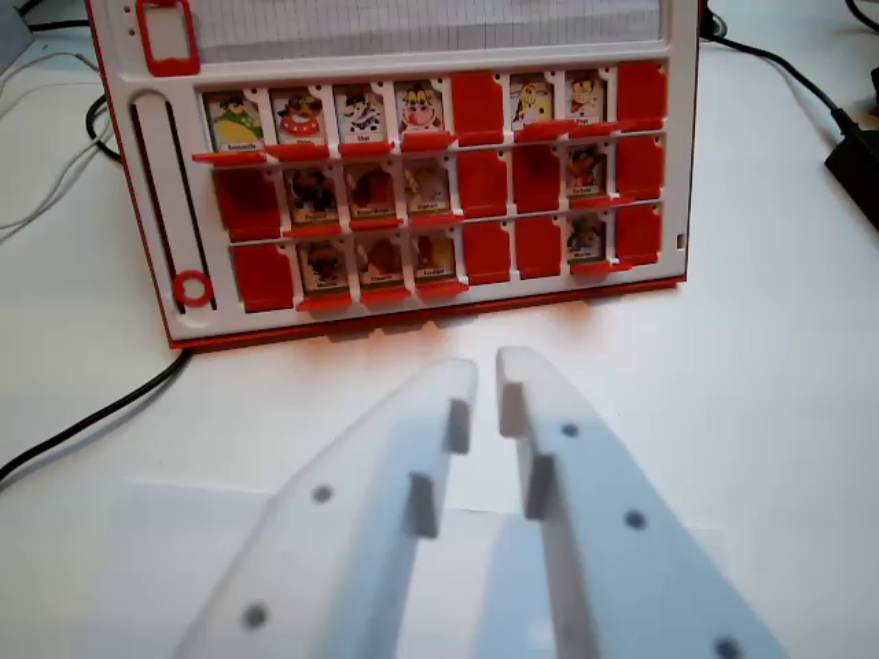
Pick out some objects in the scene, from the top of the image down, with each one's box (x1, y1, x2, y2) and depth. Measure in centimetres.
1. white paper sheet: [191, 0, 661, 63], 23.0 cm
2. black cable: [700, 32, 860, 135], 36.4 cm
3. black cable: [85, 93, 121, 162], 36.7 cm
4. black cable: [0, 349, 192, 487], 26.0 cm

